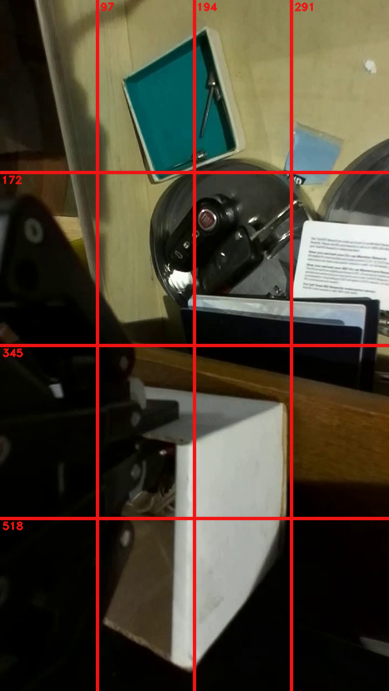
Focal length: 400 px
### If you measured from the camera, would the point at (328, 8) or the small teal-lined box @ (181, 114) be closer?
the point at (328, 8)

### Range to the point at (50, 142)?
around 156.9 cm

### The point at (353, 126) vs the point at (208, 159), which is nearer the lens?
the point at (353, 126)

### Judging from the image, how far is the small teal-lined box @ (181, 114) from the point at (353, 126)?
around 11.6 cm

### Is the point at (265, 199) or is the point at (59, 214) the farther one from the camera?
the point at (59, 214)

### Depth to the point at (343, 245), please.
around 25.1 cm

